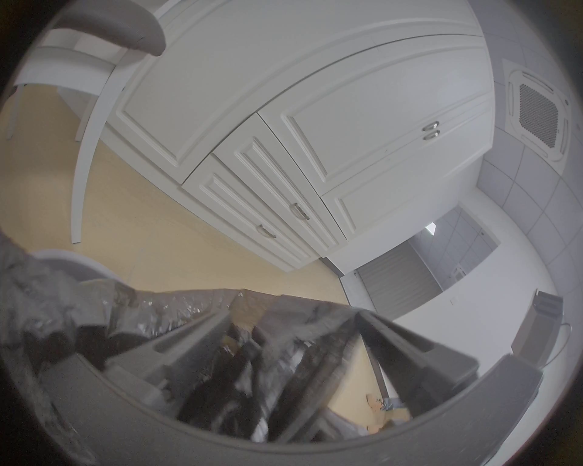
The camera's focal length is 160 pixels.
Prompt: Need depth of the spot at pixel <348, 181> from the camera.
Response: Approximately 24.0 in.

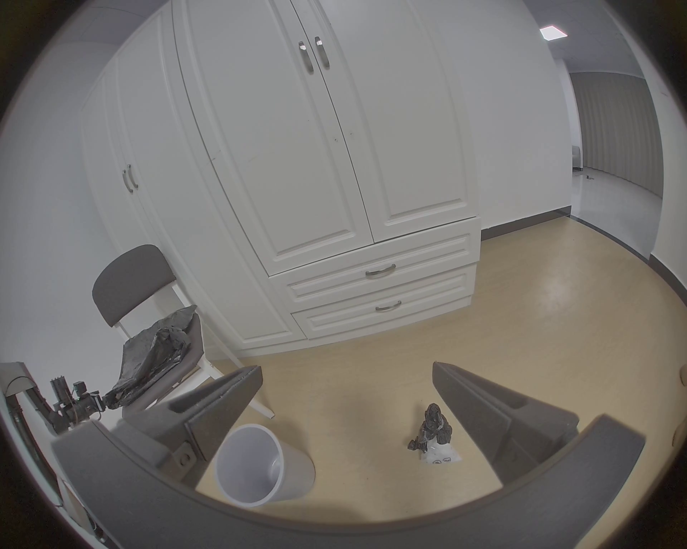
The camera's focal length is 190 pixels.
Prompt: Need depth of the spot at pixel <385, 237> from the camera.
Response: Approximately 23.6 in.

